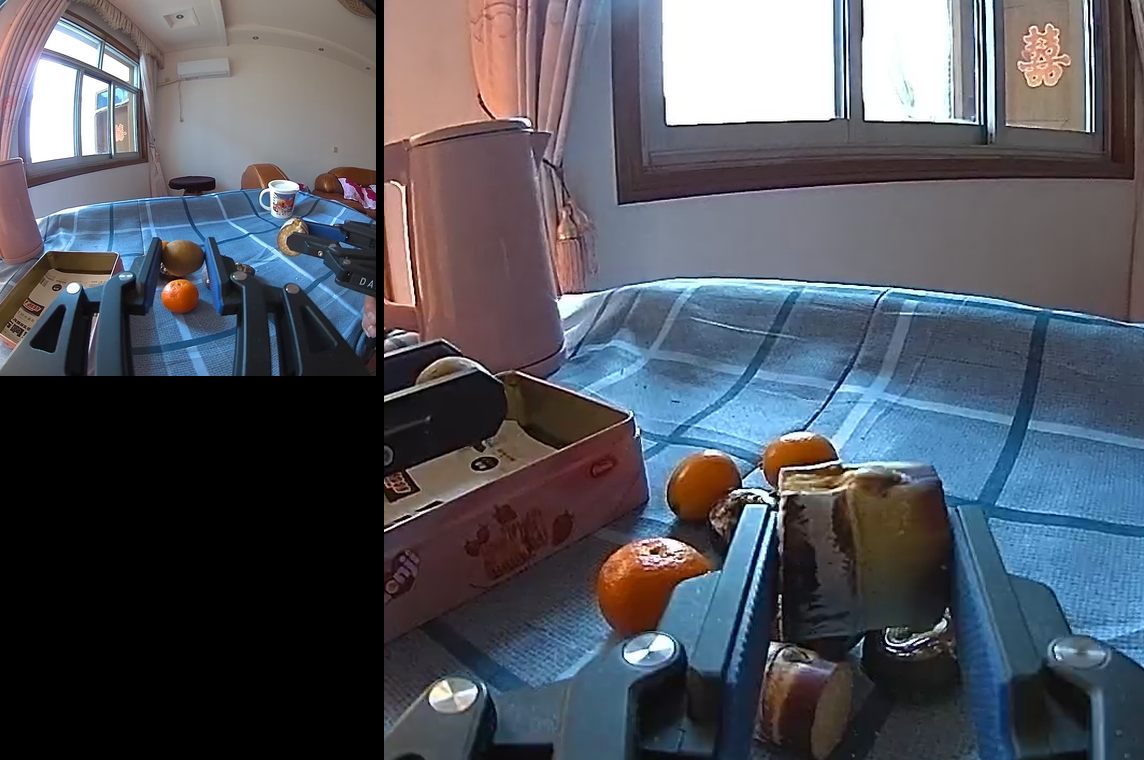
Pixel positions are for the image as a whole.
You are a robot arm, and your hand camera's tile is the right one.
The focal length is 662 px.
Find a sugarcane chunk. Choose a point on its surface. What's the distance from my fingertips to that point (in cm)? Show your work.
Where the fingertips would meet: at (862, 536), depth: about 12.9 cm
Sugarcane chunk: at (863, 548), depth: about 10.9 cm
Ahead = object depth - fingertip depth = 10.9 - 12.9 = -2.0 cm
Right of the fingertips: about 0.0 cm
Down from the fingertips: about -0.4 cm
Total distance = sqrt(ahead^2 + right^2 + down^2) = sqrt((-2.0)^2 + 0.0^2 + (-0.4)^2) = 2.0 cm
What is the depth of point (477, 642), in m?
0.223
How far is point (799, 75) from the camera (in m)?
1.532
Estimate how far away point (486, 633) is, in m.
0.230
